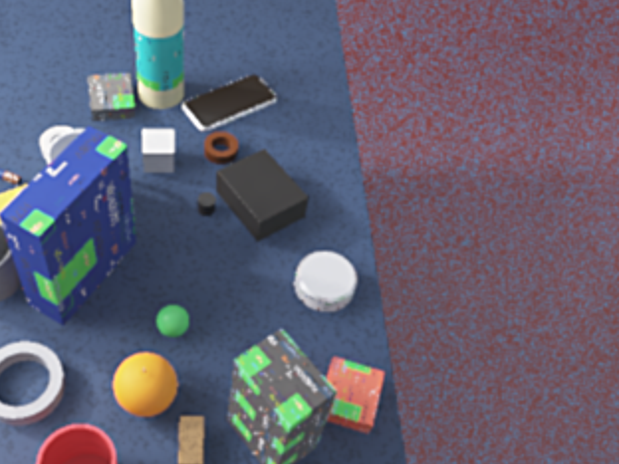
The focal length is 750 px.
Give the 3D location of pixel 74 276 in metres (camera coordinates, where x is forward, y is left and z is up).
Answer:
(0.957, 0.307, -0.058)

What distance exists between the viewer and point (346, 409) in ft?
3.13

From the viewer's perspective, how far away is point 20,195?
0.86m

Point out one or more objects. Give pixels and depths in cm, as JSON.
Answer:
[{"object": "phone", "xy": [229, 102], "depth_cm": 127.7}, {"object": "bottle", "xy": [159, 28], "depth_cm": 112.6}, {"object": "box", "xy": [191, 445], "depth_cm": 89.3}]

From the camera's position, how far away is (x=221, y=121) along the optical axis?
1.25 meters

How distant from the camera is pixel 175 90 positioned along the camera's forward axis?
124.1 centimetres

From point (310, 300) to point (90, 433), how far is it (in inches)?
13.98

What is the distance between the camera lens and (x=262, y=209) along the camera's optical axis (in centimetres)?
109.7

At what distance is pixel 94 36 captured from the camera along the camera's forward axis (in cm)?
134.4

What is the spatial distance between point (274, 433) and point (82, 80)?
75.1 centimetres

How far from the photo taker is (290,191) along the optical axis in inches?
44.26

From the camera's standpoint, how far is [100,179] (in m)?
0.90

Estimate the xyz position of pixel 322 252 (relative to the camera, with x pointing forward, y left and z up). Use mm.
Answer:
(1084, -18, -30)
